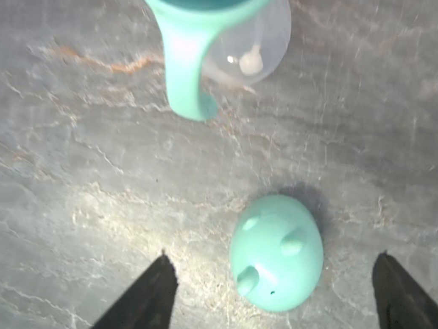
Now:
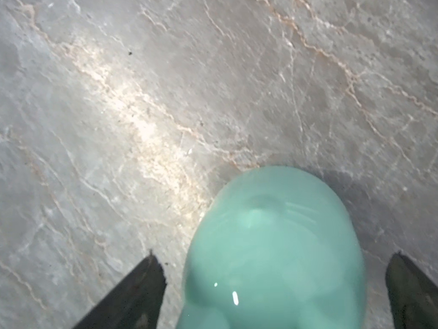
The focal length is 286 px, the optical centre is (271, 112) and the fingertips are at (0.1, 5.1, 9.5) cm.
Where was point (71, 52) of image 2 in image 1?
[125, 196]
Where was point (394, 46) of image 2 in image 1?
[283, 114]
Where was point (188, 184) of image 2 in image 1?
[213, 233]
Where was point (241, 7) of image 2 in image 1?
[204, 131]
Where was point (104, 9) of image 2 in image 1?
[136, 166]
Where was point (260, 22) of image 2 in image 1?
[216, 134]
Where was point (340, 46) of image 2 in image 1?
[258, 126]
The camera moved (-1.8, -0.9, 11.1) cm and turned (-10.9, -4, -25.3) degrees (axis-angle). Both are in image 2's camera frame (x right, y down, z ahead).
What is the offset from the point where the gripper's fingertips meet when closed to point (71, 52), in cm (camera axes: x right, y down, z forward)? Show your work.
Match in image 1: (125, 196)
Lens distortion: small
Corrected for the turn = (125, 196) rotated by (10.9, 4, 25.3) degrees = (142, 77)
Parallax in x = 142 − 71 = 71 px
Pixels from centre = 142 − 271 = -129 px
Depth = (focal length × move right − pixels from centre × move ahead) / parallax = (286 × (-1.8) − (-129) × 11.1) / 71 = (-514.8 − (-1431.9)) / 71 = 917.1 / 71 = 12.9 cm
Right of the camera ≈ -9.1 cm
Down from the camera ≈ -2.5 cm
Offset = (right, down, depth) − fingertips = (-9.1, -2.5, 12.9) − (0.1, 5.1, 9.5) = (-9.2, -7.6, 3.4) cm
Would closing now pinch that exact spot? no
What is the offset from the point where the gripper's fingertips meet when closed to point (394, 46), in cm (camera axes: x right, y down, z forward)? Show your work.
Match in image 1: (283, 114)
Lens distortion: small
Corrected for the turn = (283, 114) rotated by (10.9, 4, 25.3) degrees = (313, 70)
Parallax in x = 313 − 394 = -81 px
Pixels from centre = 313 − 271 = 42 px
Depth = (focal length × move right − pixels from centre × move ahead) / parallax = (286 × (-1.8) − 42 × 11.1) / (-81) = (-514.8 − 466.2) / (-81) = -981 / (-81) = 12.1 cm
Right of the camera ≈ 5.2 cm
Down from the camera ≈ -2.6 cm
Offset = (right, down, depth) − fingertips = (5.2, -2.6, 12.1) − (0.1, 5.1, 9.5) = (5.1, -7.7, 2.6) cm
Would closing now pinch that exact spot? no
